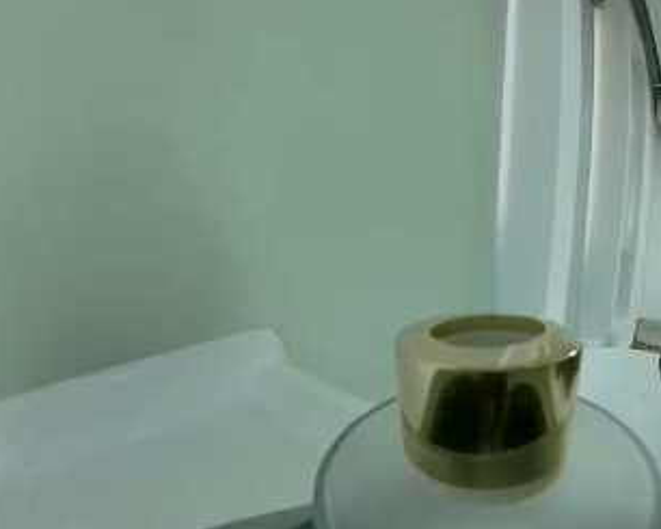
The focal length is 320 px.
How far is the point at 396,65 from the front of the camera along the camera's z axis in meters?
0.683

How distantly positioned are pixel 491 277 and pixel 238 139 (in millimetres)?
805

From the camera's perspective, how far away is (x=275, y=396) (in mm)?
333

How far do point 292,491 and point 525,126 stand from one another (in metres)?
1.127

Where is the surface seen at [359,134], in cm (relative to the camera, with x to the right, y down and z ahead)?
(4.5, -25.0, 64.9)

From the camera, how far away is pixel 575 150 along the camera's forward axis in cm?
91.7

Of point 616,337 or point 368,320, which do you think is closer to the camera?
point 368,320

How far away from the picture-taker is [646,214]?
2.142 m

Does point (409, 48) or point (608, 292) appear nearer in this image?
point (409, 48)

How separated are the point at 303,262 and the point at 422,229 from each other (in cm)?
31.3

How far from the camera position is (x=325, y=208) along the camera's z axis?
0.617 meters

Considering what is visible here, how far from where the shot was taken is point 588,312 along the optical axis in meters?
1.549

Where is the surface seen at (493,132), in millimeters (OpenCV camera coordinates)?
(458, -428, 911)

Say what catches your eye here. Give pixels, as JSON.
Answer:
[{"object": "frosted white bottle", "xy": [489, 499]}]

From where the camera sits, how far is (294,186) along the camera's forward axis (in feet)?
1.915

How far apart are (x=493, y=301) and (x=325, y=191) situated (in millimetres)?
691

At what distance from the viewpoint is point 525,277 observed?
92.2 centimetres

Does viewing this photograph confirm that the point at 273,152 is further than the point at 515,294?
No
